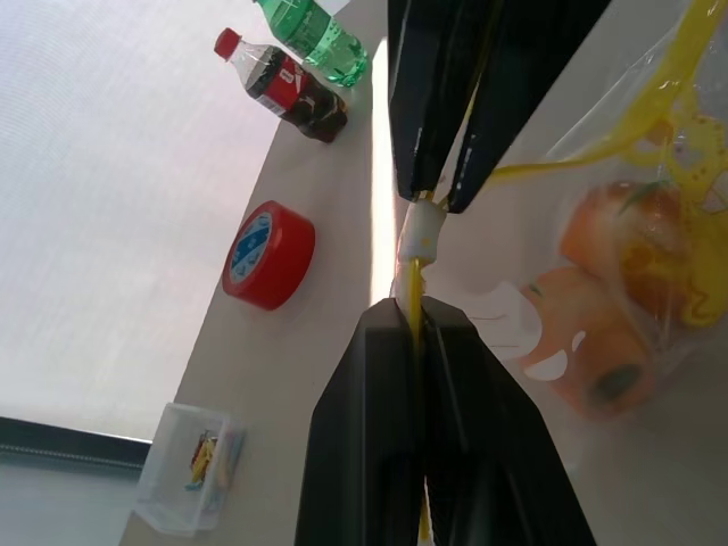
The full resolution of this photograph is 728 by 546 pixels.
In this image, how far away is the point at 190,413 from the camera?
462 mm

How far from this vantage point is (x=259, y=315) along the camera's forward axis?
0.503 m

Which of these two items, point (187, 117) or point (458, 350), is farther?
point (187, 117)

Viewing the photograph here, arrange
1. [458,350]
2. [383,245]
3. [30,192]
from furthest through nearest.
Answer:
[30,192], [383,245], [458,350]

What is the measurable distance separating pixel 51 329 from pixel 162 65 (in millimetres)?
474

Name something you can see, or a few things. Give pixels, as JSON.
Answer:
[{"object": "clear plastic bag", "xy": [638, 206]}]

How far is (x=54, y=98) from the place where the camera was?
68.5cm

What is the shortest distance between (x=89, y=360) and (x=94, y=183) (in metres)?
0.287

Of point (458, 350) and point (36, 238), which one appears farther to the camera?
point (36, 238)

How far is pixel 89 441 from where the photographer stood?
743 millimetres

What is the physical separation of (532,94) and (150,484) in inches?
18.87

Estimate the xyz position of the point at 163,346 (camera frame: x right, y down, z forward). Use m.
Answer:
(-0.352, 0.115, 0.794)

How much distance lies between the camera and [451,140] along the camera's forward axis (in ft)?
0.266

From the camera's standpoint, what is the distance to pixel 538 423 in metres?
0.064

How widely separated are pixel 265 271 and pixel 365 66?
30.6 centimetres

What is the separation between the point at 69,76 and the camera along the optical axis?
0.695m

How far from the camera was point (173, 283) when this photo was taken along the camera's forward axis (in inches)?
31.29

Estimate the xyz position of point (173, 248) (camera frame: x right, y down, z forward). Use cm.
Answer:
(-33.3, -5.7, 79.1)
